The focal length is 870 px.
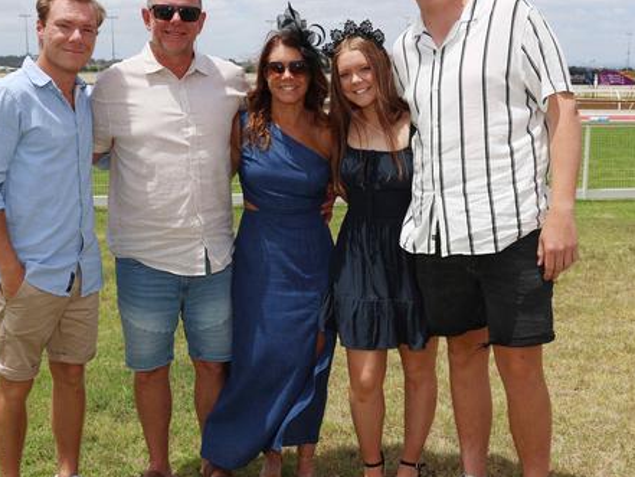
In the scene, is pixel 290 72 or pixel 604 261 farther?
pixel 604 261

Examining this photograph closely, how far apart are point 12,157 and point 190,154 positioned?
0.70m

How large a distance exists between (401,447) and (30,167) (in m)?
2.22

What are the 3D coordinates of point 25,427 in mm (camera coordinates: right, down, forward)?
(-1147, 741, 3360)

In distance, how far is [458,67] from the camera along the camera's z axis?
2989mm

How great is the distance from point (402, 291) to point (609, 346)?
8.86ft

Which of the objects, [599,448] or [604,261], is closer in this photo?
[599,448]

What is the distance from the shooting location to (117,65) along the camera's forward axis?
337 cm

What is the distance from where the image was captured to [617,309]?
647cm

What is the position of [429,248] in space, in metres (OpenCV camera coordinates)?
(0.40, 0.04, 3.15)

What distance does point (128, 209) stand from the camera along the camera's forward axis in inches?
135

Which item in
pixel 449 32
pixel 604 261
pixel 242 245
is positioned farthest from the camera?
pixel 604 261

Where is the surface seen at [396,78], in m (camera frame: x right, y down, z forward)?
(0.30, -0.61, 3.31)

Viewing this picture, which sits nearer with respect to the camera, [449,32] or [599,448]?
[449,32]

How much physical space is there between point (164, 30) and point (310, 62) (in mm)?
583

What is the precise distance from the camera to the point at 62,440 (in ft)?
11.5

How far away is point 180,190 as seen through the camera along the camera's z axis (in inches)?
134

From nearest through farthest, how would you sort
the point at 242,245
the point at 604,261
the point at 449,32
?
the point at 449,32 → the point at 242,245 → the point at 604,261

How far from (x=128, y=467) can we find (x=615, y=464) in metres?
2.17

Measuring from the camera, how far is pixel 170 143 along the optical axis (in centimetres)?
336

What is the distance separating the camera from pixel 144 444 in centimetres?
416

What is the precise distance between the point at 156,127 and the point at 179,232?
42 cm

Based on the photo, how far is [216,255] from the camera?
3.52 m
